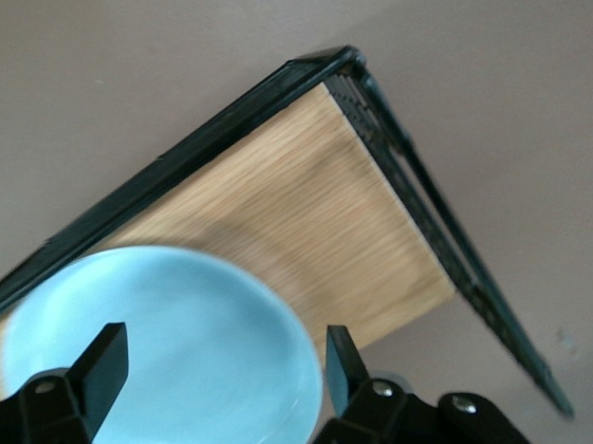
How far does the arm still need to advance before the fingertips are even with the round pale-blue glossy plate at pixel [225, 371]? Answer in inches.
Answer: 3.1 in
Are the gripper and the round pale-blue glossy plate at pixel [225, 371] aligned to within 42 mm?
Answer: No
